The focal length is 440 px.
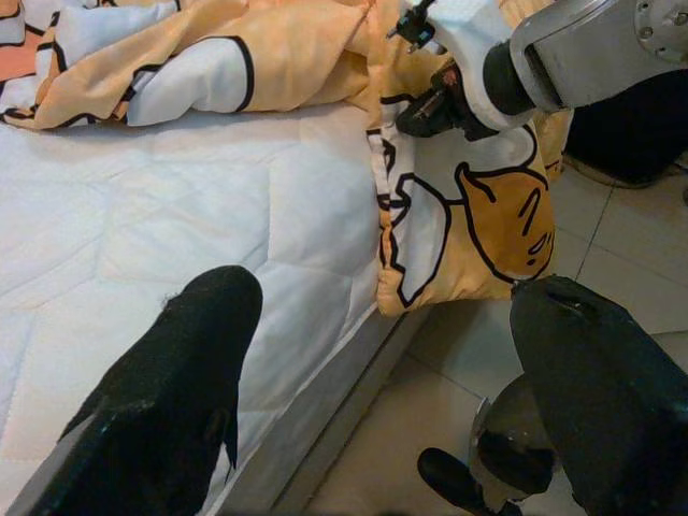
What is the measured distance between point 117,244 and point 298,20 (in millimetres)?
231

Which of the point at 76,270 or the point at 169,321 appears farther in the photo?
the point at 76,270

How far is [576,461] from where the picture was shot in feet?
0.239

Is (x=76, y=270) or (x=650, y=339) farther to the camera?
(x=76, y=270)

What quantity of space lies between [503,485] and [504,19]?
1.527 feet

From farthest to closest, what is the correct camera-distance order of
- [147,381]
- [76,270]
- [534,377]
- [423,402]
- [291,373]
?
[423,402]
[291,373]
[76,270]
[534,377]
[147,381]

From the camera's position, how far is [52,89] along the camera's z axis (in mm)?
321

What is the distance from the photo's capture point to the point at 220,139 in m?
0.365

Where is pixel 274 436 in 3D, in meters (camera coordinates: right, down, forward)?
(-0.062, 0.149, 0.365)

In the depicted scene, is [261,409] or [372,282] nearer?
[261,409]

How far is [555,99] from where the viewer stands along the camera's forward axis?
9.97 inches

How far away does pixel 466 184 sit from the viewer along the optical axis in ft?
1.350

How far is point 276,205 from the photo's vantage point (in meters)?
0.348

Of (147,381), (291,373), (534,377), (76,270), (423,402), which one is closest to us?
(147,381)

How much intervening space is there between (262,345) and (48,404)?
13.0 centimetres

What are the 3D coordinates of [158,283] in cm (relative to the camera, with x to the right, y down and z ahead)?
(-12.8, 1.6, 29.4)

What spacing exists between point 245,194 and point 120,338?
138 mm

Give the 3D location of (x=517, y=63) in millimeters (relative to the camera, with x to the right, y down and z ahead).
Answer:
(96, -112, 249)

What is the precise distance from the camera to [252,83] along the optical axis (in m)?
0.358

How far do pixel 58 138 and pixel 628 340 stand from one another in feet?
1.357

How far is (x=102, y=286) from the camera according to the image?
0.285 metres

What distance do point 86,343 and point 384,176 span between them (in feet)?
0.851

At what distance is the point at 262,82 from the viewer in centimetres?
36.0
